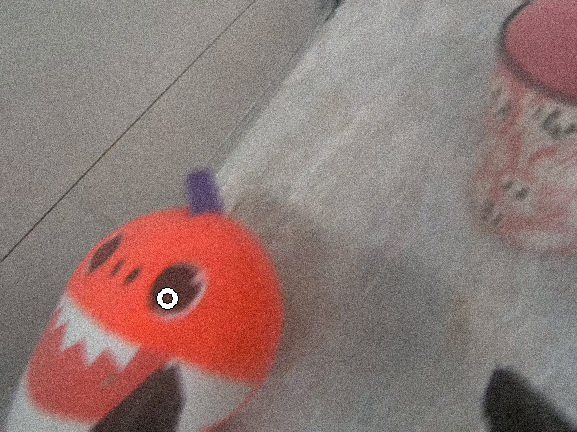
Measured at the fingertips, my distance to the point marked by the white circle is 9.2cm.
